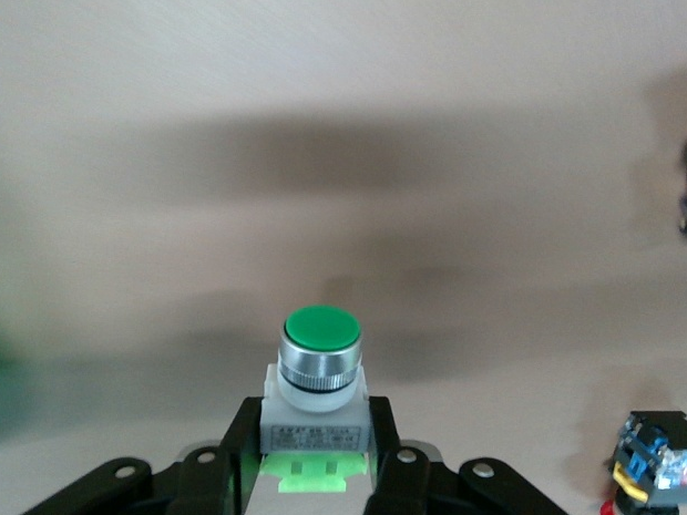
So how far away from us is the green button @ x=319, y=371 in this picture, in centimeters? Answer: 13.2 centimeters.
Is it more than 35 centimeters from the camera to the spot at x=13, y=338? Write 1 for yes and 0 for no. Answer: 0
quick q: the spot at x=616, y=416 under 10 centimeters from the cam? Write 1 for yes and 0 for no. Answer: 0
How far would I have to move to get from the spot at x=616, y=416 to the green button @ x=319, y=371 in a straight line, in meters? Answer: 0.204 meters.
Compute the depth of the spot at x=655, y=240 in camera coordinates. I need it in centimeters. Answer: 20.0 centimeters.
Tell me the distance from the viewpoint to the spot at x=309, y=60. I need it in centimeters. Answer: 15.5 centimeters.
